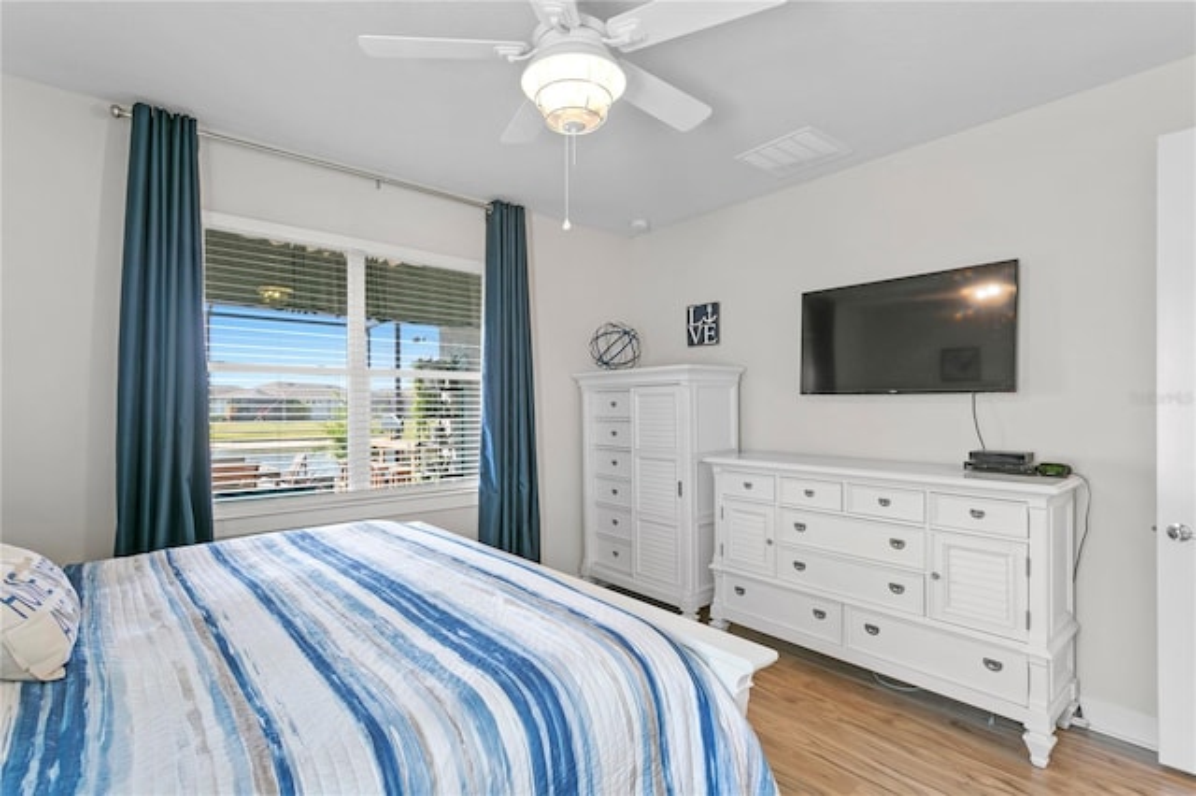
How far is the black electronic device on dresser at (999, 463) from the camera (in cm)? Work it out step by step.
Endpoints: (965, 460), (1035, 464)
Real size ≈ 28.2 cm
Apparent size = √((1035 − 965)² + (464 − 460)²) = 70 px
Focal length ≈ 590 px
Depth = focal length × real size ÷ apparent size = 590 × 28.2 ÷ 70 = 237.7 cm
